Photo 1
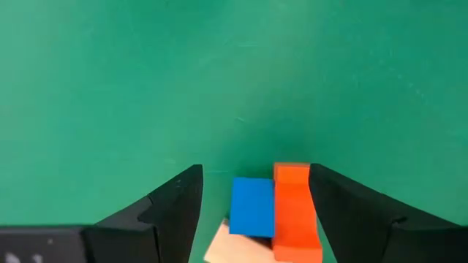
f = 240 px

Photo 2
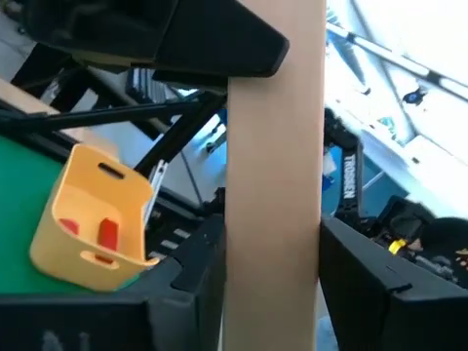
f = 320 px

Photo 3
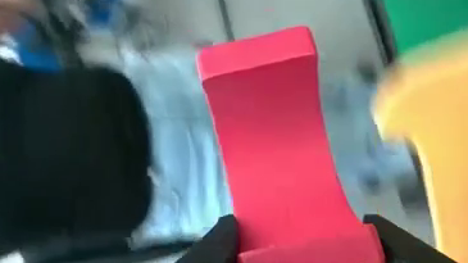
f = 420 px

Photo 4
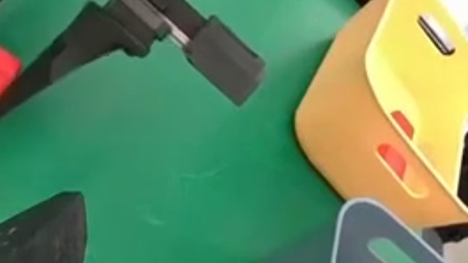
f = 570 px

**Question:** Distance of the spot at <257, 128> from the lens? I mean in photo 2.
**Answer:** Approx. 9.6 centimetres

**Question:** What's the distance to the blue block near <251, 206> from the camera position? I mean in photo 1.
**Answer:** Approx. 15.7 centimetres

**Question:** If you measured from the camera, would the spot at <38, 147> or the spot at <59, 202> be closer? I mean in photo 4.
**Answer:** The spot at <59, 202>

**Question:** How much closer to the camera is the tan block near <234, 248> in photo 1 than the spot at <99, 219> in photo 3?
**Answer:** 36.0 centimetres

